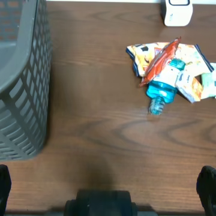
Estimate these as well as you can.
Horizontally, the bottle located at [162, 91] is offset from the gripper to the right.
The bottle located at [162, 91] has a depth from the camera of 47.3 centimetres.
